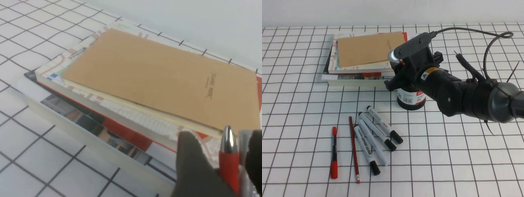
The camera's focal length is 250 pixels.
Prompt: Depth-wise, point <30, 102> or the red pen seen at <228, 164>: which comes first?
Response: red pen seen at <228, 164>

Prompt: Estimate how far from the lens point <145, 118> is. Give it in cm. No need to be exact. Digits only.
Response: 25

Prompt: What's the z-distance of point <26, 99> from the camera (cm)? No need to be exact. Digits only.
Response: 31

